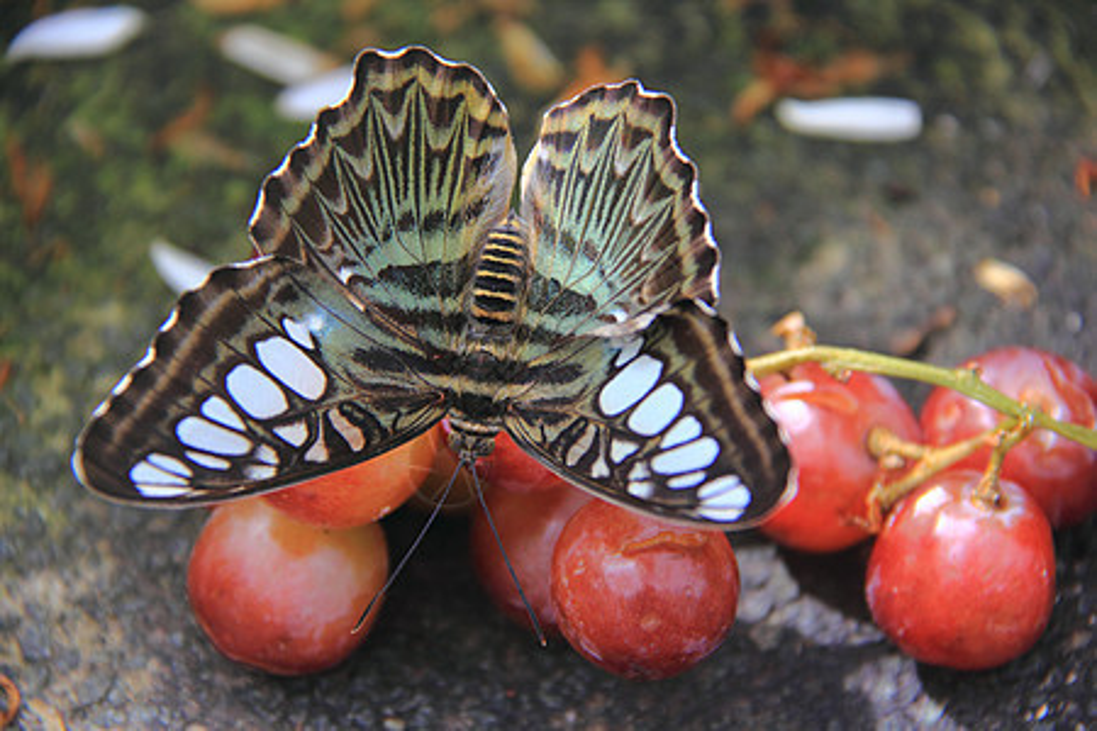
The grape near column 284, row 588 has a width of 2.3 cm.
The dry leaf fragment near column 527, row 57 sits 29.2 cm from the camera.
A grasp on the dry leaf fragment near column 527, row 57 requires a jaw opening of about 0.7 cm.
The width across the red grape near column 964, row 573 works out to 2.3 cm.
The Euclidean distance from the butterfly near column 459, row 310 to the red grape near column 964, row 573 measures 6.7 cm.
